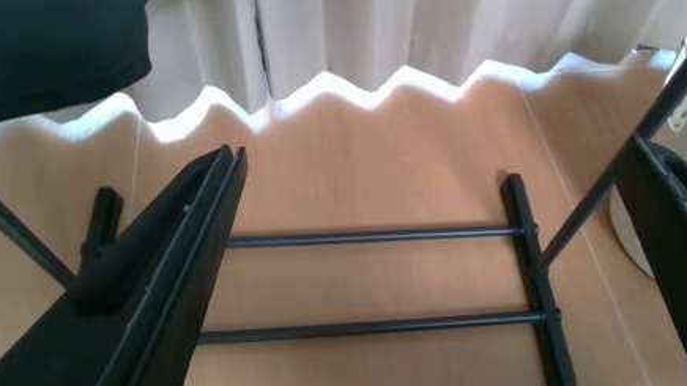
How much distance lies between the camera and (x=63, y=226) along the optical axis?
96.9 cm

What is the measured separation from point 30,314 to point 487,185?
2.712ft

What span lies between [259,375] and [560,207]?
2.058 feet

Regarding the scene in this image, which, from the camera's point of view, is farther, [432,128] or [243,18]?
[432,128]

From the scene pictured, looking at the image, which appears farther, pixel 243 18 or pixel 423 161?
pixel 423 161

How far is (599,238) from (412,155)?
15.63 inches

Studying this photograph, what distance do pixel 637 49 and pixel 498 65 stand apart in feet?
1.215

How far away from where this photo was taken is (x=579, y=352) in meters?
0.820

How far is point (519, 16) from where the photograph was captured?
1.021 metres

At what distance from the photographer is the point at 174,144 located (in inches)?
42.55

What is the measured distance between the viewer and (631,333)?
834 mm

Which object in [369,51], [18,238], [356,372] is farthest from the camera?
[369,51]

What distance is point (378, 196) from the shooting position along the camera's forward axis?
1000 mm

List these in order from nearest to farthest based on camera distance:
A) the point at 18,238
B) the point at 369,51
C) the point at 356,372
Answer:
the point at 18,238 < the point at 356,372 < the point at 369,51

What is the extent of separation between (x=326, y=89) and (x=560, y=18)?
504 millimetres

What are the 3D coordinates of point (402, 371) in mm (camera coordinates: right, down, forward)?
(95, 279, 813)

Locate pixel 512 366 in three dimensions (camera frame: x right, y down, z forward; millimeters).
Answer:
(272, 277, 810)

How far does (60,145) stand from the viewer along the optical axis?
3.525 feet

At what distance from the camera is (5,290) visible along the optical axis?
911 mm

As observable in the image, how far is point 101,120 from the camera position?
1.109m

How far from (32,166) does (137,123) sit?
0.670ft

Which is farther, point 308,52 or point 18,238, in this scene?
point 308,52

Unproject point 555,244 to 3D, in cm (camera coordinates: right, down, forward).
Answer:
(33.1, 8.1, 78.1)
